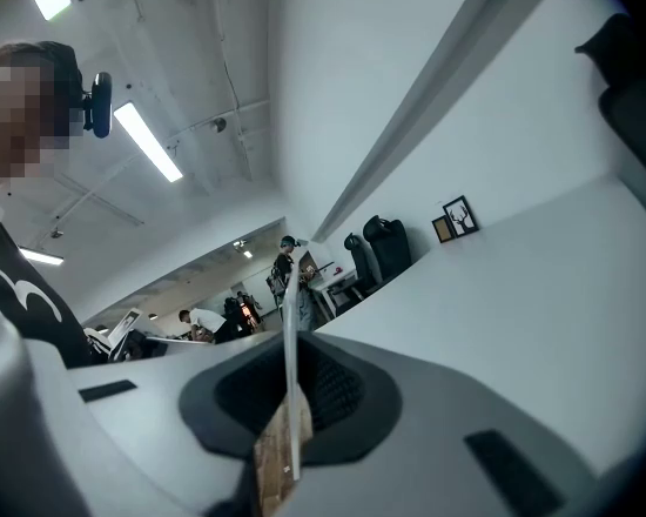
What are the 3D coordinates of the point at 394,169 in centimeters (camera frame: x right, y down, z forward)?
(46.8, -56.3, 104.3)

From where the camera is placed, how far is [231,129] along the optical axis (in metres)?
1.805

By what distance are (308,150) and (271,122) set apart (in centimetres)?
93.3

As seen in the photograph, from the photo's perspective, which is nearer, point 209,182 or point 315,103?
point 315,103

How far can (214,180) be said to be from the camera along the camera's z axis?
2598 millimetres

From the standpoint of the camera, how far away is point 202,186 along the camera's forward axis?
8.190ft

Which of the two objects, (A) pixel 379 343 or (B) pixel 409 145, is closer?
(A) pixel 379 343

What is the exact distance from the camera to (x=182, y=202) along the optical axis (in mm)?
2603

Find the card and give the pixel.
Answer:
[290, 336]

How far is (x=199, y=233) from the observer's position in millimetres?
2650

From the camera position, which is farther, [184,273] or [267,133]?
[184,273]

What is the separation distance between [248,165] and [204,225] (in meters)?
1.298

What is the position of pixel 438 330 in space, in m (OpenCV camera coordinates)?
(0.267, 0.167, 0.365)

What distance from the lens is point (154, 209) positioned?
239.6 centimetres

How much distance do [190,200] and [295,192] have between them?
203.0 centimetres

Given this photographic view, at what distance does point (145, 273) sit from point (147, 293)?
1.985 m

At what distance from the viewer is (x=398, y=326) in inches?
19.24

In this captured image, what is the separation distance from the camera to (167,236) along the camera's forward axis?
248.5 cm
